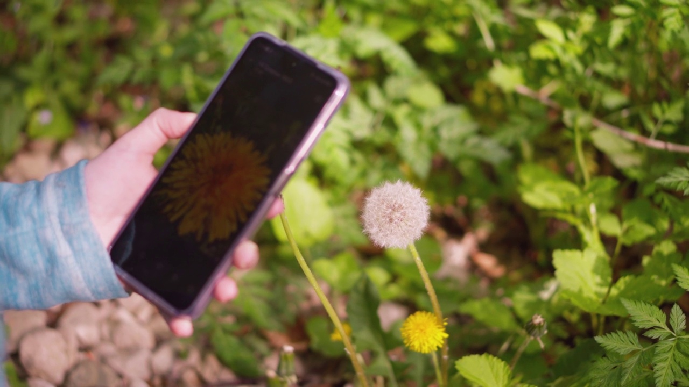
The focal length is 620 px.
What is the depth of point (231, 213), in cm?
35.0
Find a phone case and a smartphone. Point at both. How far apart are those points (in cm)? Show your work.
Phone case: at (263, 203), depth ≈ 34.0 cm
Smartphone: at (225, 173), depth ≈ 35.8 cm
Offset across the image ≈ 3.0 cm
Depth offset = 35.8 - 34.0 = 1.8 cm
Total distance = sqrt(offset across the image^2 + depth offset^2) = sqrt(3.0^2 + 1.8^2) = 3.5 cm
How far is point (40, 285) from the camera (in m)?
0.371
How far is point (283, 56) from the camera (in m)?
0.356
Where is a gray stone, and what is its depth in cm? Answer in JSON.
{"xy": [44, 355], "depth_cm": 41.7}
